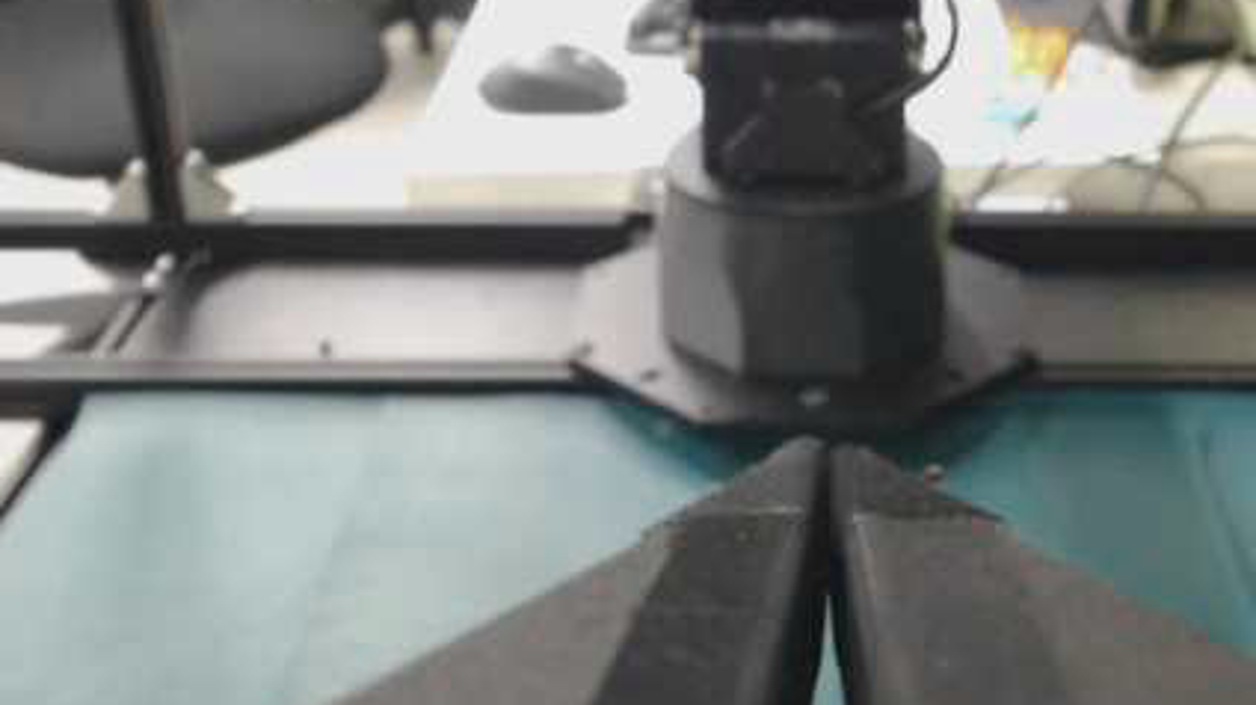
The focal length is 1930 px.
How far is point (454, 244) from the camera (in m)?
0.967
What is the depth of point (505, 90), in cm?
140.0
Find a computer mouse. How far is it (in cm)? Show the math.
Position in the image: (564, 78)
Edge pixels: (484, 79), (623, 79)
Size in pixels = 623 − 484 = 139 px
Physical size ≈ 10.2 cm
Depth = focal length × physical size / size in pixels = 1930 × 10.2 / 139 = 141.6 cm
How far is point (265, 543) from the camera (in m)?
0.728
